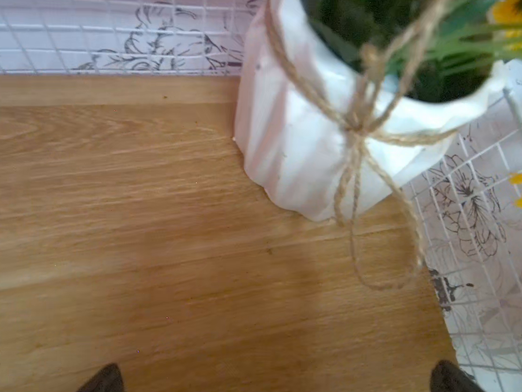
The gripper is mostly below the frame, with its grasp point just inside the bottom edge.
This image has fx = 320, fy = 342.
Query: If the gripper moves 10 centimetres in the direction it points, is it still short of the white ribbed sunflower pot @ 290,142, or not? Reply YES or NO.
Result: NO.
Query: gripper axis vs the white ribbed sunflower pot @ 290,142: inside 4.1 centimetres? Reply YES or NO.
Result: NO.
